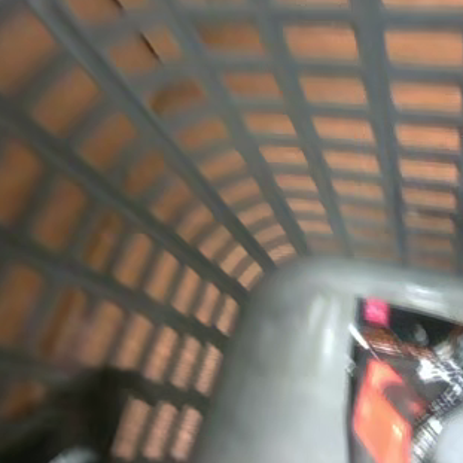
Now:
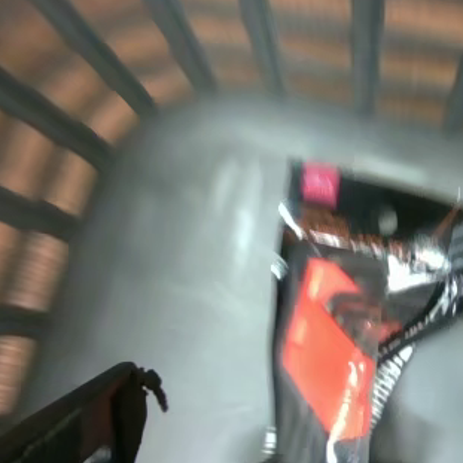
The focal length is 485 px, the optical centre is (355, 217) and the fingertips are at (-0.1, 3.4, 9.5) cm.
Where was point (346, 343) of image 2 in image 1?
[394, 416]
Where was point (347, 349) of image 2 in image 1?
[395, 419]
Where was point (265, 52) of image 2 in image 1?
[341, 236]
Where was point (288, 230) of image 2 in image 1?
[356, 342]
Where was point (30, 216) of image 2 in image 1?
[207, 335]
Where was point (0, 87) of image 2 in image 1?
[203, 265]
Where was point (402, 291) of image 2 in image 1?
[429, 381]
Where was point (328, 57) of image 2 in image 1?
[377, 239]
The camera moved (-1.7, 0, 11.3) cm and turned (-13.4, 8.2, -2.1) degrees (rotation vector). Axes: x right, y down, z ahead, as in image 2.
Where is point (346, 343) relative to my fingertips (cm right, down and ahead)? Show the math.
In image 1: (394, 416)
Lens distortion: small
Corrected for the turn = (394, 416) rotated by (13.4, -8.2, 2.1) degrees = (319, 293)
Parallax in y = 293 − 343 = -50 px
Pixels from centre = 293 − 217 = 76 px
Depth = (focal length × move down − pixels from centre × move ahead) / parallax = (485 × 0 − 76 × 11.3) / (-50) = (0 − 858.8) / (-50) = -858.8 / (-50) = 17.2 cm
Right of the camera = (x − centre x) × depth / focal length = (346 − 355) × 17.2 / 485 = -0.3 cm
Down from the camera = (y − centre y) × depth / focal length = (343 − 217) × 17.2 / 485 = 4.5 cm
Offset = (right, down, depth) − fingertips = (-0.3, 4.5, 17.2) − (-0.1, 3.4, 9.5) = (-0.2, 1.1, 7.7) cm
Between the fingers? no
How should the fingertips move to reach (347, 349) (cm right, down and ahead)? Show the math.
In image 1: (395, 419)
Lens distortion: small
Corrected for the turn = (395, 419) rotated by (13.4, -8.2, 2.1) degrees = (320, 295)
Parallax in y = 295 − 349 = -54 px
Pixels from centre = 295 − 217 = 78 px
Depth = (focal length × move down − pixels from centre × move ahead) / parallax = (485 × 0 − 78 × 11.3) / (-54) = (0 − 881.4) / (-54) = -881.4 / (-54) = 16.3 cm
Right of the camera = (x − centre x) × depth / focal length = (347 − 355) × 16.3 / 485 = -0.3 cm
Down from the camera = (y − centre y) × depth / focal length = (349 − 217) × 16.3 / 485 = 4.4 cm
Offset = (right, down, depth) − fingertips = (-0.3, 4.4, 16.3) − (-0.1, 3.4, 9.5) = (-0.2, 1.0, 6.8) cm
Between the fingers? no
